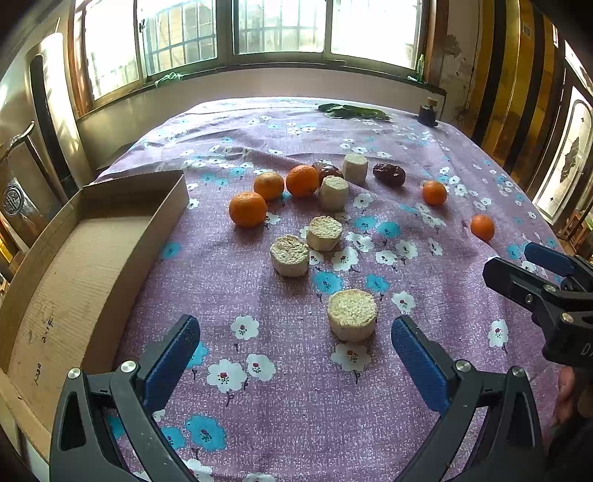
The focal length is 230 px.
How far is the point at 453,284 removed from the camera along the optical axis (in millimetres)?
170

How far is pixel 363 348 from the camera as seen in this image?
13.8cm

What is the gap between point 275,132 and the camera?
38.4 centimetres

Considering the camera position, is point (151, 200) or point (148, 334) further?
point (151, 200)

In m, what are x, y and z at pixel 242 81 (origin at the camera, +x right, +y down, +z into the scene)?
(-0.310, -0.978, 1.032)

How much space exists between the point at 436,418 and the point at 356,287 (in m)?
0.12

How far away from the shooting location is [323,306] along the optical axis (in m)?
0.16

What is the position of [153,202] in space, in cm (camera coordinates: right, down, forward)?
(-17.7, -5.9, 23.8)

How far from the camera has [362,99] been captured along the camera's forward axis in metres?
1.08

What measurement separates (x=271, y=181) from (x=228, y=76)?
127.2 cm

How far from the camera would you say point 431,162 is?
336mm

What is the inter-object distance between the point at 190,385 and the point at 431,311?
18.4 centimetres

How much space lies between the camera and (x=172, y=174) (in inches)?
8.70

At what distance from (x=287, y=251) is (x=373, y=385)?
0.11m

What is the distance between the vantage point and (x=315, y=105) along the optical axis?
54.8 cm

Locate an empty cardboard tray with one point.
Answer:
(74, 260)

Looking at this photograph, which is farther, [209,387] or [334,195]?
[334,195]

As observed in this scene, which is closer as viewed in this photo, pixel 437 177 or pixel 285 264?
pixel 285 264

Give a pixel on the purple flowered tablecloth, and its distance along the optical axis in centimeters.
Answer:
(282, 415), 10.9 centimeters
